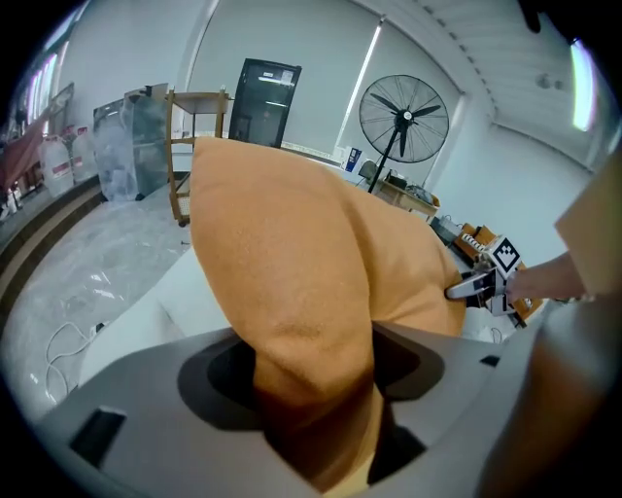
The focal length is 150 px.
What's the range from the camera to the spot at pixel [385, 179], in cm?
approx. 162.2 centimetres

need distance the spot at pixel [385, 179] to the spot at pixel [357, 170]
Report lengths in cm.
approx. 37.3 centimetres

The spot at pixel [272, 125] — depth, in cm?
approx. 82.3 centimetres

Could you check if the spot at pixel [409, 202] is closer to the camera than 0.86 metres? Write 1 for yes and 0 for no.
0

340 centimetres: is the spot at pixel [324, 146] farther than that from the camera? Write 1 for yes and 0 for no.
0

